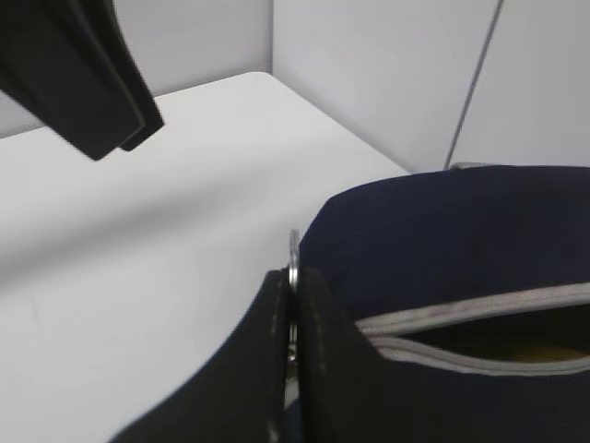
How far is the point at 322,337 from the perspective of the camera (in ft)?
0.276

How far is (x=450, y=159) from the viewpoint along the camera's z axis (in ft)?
1.672

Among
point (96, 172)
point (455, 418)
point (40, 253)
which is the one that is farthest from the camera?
point (96, 172)

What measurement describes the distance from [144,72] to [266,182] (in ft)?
0.934

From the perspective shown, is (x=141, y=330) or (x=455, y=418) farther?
(x=141, y=330)

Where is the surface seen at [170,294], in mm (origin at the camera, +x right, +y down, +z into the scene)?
(-117, 83, 416)

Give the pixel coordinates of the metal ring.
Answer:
[293,263]

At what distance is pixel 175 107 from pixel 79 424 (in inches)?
18.40

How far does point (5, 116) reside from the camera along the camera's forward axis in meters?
0.601

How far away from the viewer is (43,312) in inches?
15.82

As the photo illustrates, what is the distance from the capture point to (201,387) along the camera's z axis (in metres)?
0.069

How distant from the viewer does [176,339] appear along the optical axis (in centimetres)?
38.1

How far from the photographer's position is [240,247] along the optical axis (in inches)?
18.20

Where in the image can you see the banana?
[544,352]

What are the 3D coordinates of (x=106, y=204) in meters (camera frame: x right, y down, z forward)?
(-0.215, 0.000, 0.513)

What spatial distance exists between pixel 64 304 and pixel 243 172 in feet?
0.806

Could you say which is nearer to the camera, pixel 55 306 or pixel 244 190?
pixel 55 306

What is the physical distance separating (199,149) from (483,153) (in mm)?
346

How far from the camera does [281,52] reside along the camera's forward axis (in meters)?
0.749
